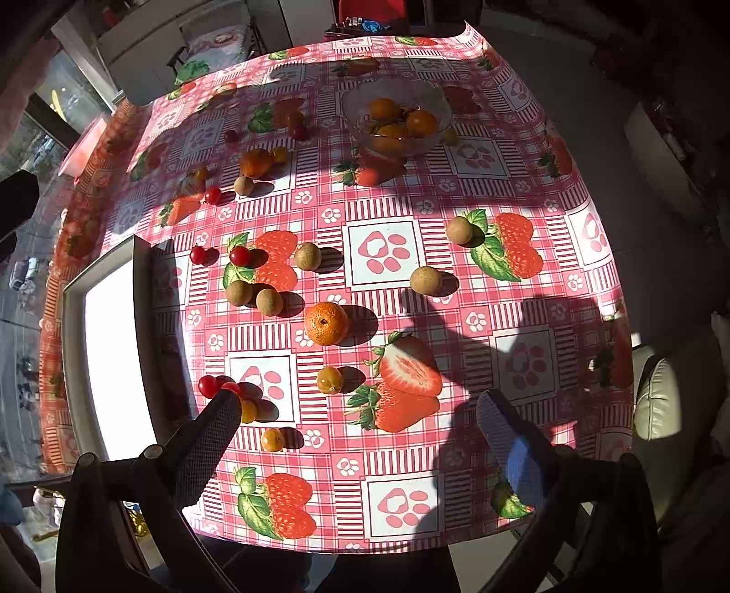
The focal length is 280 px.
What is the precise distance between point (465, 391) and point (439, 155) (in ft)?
0.846

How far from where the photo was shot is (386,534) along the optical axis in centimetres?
20.2

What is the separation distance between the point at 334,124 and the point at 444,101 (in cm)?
14.1

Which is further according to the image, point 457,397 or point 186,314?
point 186,314

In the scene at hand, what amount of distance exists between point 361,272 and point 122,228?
1.256ft

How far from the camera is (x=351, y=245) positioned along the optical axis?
0.870ft

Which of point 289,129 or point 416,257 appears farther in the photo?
point 289,129

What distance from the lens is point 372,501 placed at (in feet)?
0.706

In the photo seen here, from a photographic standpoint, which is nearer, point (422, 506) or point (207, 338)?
point (422, 506)

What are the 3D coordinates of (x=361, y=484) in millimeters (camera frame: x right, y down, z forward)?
(3, 156, 220)

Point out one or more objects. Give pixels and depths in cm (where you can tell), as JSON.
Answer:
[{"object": "strawberry-print tablecloth", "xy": [384, 255], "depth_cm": 26.0}, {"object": "pale seat", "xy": [671, 402]}, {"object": "clear glass bowl", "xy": [353, 102]}, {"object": "small orange", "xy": [326, 322], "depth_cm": 22.2}, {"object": "white tray", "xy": [109, 356]}]

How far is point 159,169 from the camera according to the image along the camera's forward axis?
12.82 inches

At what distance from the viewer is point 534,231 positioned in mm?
252

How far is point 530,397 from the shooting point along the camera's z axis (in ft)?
0.726

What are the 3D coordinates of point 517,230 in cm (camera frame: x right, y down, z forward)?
(16.8, -8.6, 25.5)

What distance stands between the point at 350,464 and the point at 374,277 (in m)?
0.172

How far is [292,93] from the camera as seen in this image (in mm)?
328

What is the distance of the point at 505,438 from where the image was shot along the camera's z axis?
3.14 inches
